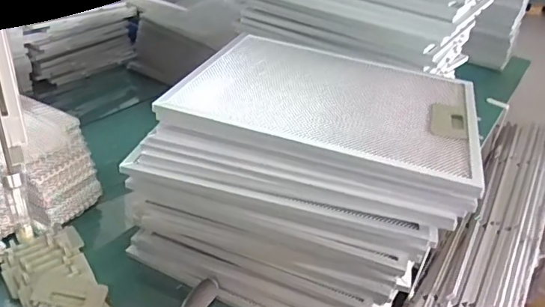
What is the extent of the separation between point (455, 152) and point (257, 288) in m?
0.31

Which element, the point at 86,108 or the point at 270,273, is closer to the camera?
the point at 270,273

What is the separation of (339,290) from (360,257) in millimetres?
66

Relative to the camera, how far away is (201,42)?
113.4cm

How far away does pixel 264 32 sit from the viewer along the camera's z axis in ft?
2.80

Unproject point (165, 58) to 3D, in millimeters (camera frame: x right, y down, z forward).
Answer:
(-260, -231, 1202)

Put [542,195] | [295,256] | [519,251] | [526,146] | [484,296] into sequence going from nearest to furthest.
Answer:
[295,256]
[484,296]
[519,251]
[542,195]
[526,146]

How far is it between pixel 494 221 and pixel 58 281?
90.7cm

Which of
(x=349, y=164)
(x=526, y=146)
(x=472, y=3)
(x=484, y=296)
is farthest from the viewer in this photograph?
(x=526, y=146)

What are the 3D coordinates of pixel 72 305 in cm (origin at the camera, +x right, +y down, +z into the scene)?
(-25.0, 19.0, 62.0)

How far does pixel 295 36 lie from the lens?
2.718 feet

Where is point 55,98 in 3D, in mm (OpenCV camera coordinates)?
(-505, -128, 1159)

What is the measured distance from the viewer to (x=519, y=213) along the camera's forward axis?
115.8 cm

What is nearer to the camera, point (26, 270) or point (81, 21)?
point (26, 270)

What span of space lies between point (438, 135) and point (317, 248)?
7.52 inches

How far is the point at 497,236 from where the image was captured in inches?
42.73

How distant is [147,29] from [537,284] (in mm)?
1397

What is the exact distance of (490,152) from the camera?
1.39 meters

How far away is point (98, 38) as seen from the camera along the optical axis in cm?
120.9

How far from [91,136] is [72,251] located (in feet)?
2.23

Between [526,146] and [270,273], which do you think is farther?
[526,146]

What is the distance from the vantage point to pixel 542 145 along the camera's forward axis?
1.42 m

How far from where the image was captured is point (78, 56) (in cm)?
117.4
